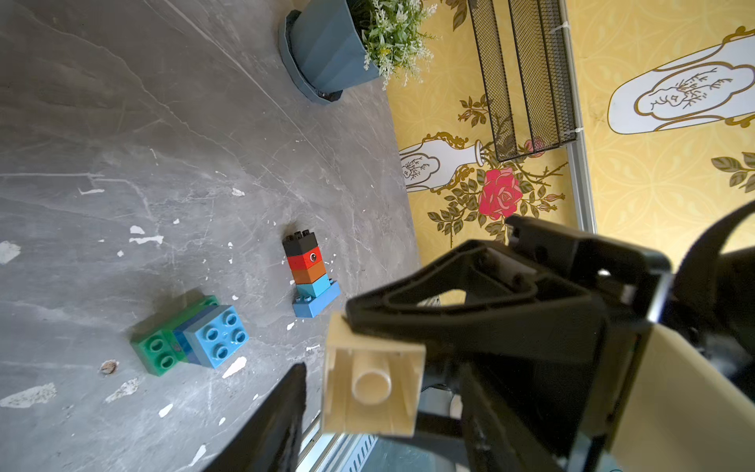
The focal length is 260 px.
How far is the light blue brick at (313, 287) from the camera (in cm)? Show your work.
Physical span ≈ 4.3 cm
Endpoints: (299, 293), (329, 282)
Span in pixels = √((329 − 299)² + (293 − 282)²) = 32 px
Depth = focal length × physical span / span in pixels = 260 × 4.3 / 32 = 34.9 cm
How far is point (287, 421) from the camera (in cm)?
7.5
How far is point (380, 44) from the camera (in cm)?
36.1
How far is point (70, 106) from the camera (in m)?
0.203
